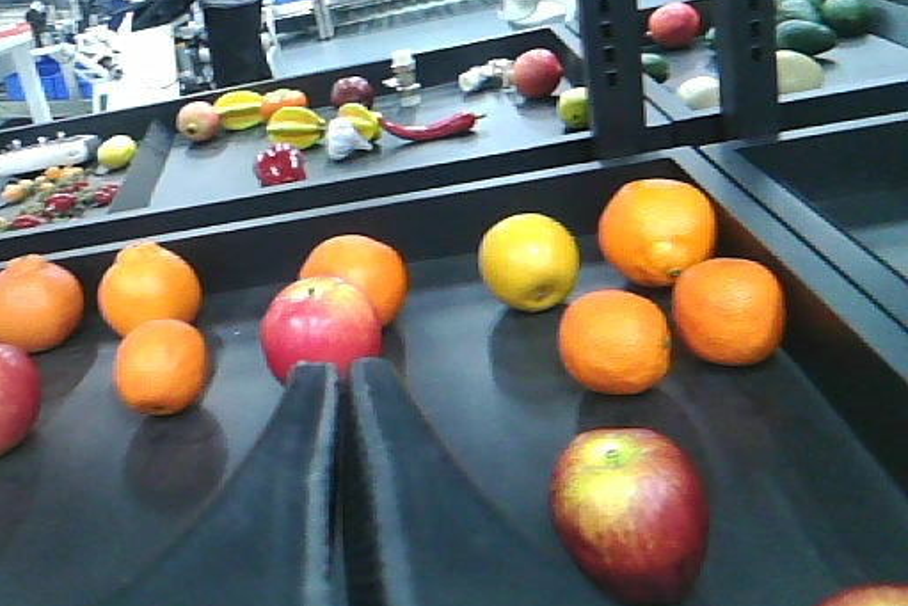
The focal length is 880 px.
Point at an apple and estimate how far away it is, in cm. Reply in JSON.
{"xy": [626, 496], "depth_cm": 40.9}
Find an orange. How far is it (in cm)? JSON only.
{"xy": [727, 301], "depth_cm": 60.4}
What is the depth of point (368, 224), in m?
0.915
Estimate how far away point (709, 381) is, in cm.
61.6
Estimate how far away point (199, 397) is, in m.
0.746
